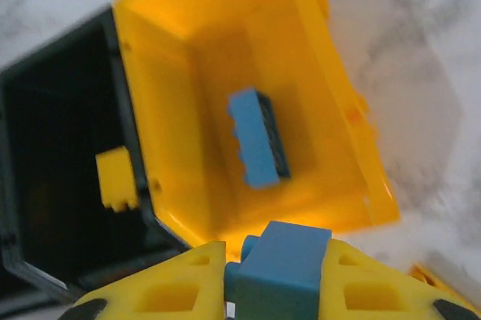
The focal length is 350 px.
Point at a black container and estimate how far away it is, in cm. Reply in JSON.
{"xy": [55, 180], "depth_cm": 26.7}
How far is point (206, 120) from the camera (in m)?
0.261
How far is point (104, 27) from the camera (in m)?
0.224
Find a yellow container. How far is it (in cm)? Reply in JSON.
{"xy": [341, 90], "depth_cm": 16.6}
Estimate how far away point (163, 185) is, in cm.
19.4
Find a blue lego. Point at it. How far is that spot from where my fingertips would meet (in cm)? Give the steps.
Where the fingertips would meet: pixel (271, 264), depth ~ 9.3 cm
Blue lego: pixel (283, 255), depth ~ 8.7 cm
Forward = object depth - fingertip depth = 8.7 - 9.3 = -0.6 cm
Right of the fingertips ~ 0.3 cm
Down from the fingertips ~ -0.5 cm
Straight-line distance = sqrt(forward**2 + right**2 + down**2) = sqrt((-0.6)**2 + 0.3**2 + (-0.5)**2) = 0.8 cm
